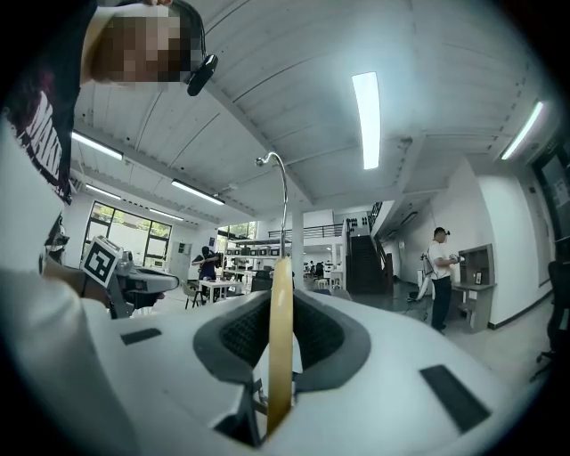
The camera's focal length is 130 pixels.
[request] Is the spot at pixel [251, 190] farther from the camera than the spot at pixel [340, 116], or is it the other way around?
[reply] the spot at pixel [251, 190]
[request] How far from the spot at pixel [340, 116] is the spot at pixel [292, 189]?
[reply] 1.79 metres
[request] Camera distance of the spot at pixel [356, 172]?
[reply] 2.17 metres
